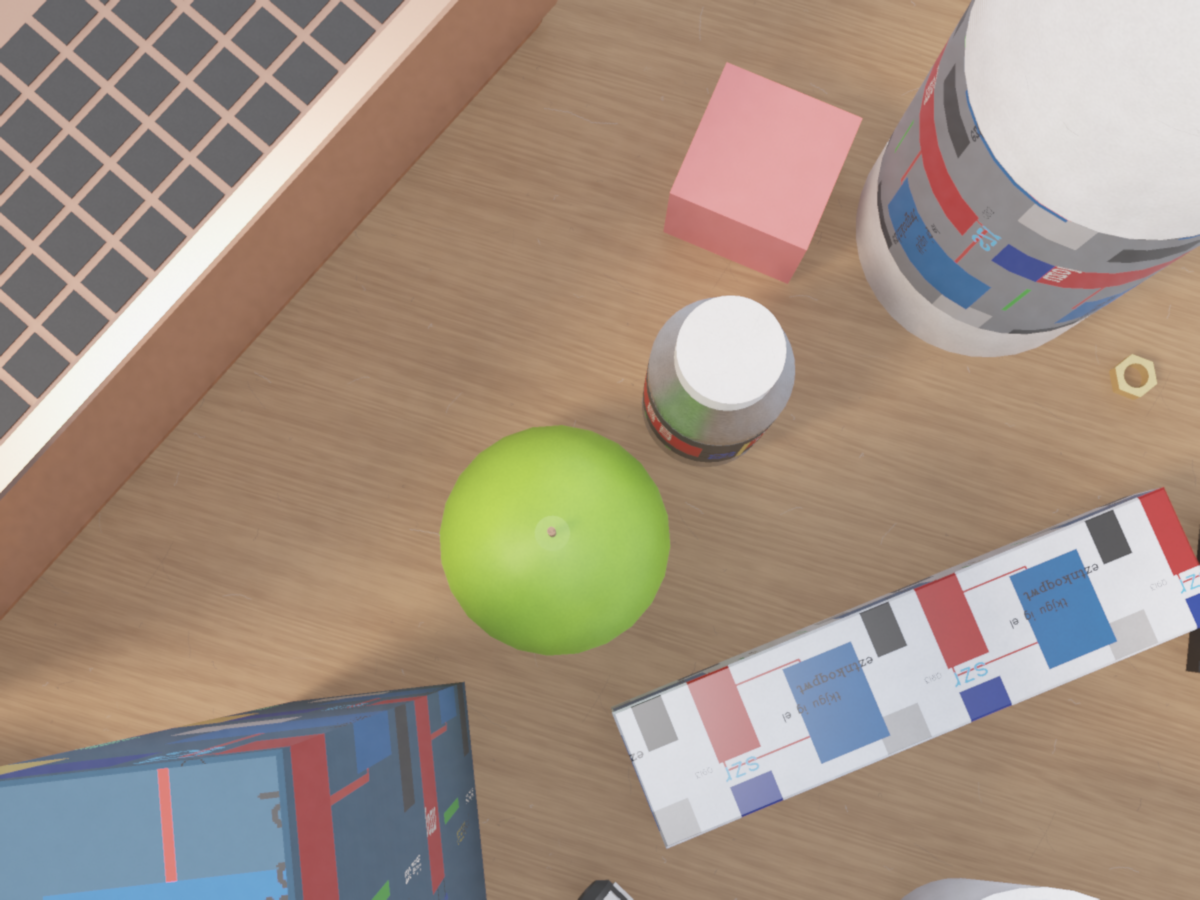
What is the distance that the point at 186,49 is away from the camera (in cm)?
51.5

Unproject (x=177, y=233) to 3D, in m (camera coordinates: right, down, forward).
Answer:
(-0.141, -0.073, 0.507)

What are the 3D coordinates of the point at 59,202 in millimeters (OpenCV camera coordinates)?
(-181, -83, 508)

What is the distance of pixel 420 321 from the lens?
517 mm

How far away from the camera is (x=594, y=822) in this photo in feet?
1.631

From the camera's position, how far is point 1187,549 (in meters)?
0.471

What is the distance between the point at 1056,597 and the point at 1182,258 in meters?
0.136

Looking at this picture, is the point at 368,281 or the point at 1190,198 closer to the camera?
the point at 1190,198

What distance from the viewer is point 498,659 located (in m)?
0.504

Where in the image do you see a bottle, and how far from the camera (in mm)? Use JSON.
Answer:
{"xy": [716, 380], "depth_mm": 414}

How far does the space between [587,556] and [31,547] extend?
0.156m

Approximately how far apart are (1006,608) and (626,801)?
0.138 metres

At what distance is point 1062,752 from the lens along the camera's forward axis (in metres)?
0.500

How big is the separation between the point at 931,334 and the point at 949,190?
0.107m

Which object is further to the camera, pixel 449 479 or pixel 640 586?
pixel 449 479

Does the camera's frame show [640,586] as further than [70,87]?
No

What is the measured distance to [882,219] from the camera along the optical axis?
477 mm

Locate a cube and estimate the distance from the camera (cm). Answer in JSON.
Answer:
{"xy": [759, 173], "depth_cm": 47.6}

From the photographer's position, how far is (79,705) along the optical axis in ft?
1.645
